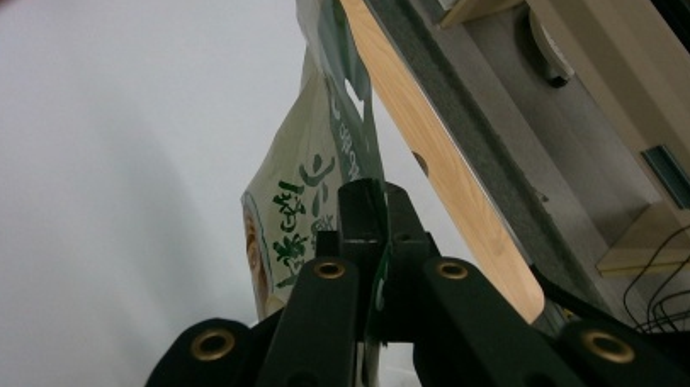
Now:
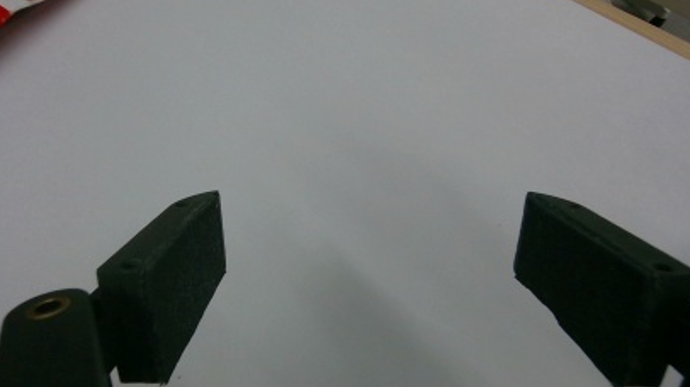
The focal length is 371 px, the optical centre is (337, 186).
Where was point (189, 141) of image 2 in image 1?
[51, 123]
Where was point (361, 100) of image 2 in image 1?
[168, 126]
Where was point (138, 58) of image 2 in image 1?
[41, 57]
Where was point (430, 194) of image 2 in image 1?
[173, 192]
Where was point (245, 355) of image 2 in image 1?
[33, 235]
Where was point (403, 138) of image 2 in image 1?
[179, 157]
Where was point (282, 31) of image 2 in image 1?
[146, 63]
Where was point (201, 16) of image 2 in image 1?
[96, 35]
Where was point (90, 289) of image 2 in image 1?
out of view
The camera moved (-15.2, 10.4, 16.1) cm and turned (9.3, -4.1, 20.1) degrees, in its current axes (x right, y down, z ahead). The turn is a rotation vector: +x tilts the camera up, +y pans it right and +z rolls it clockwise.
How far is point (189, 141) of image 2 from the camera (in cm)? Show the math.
In image 1: (51, 123)
Lens distortion: small
Without the rotation = (51, 123) rotated by (-9.3, 4.1, -20.1) degrees = (95, 277)
Parallax in y = 277 - 141 = 136 px
Pixels from centre = 277 - 186 = 91 px
Depth = (focal length * move down - pixels from centre * move ahead) / parallax = (371 * 10.4 - 91 * 16.1) / 136 = (3858.4 - 1465.1) / 136 = 2393.3 / 136 = 17.6 cm
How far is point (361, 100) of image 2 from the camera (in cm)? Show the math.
In image 1: (168, 126)
Lens distortion: small
Without the rotation = (168, 126) rotated by (-9.3, 4.1, -20.1) degrees = (199, 242)
Parallax in x = 199 - 361 = -162 px
Pixels from centre = 199 - 337 = -138 px
Depth = (focal length * move right - pixels from centre * move ahead) / parallax = (371 * (-15.2) - (-138) * 16.1) / (-162) = (-5639.2 - (-2221.8)) / (-162) = -3417.4 / (-162) = 21.1 cm
